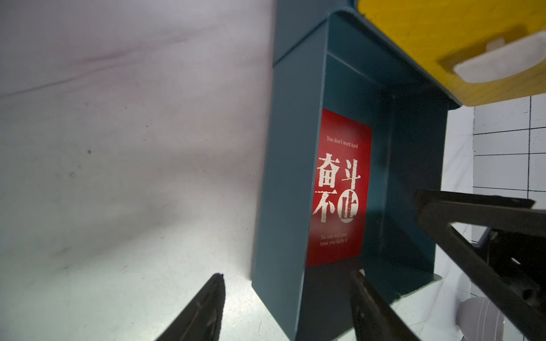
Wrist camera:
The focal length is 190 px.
The side-to-side move that centers the gripper on the red postcard is six centimetres to the right.
Along the tool axis, the red postcard sits beyond the tool tip by nine centimetres.
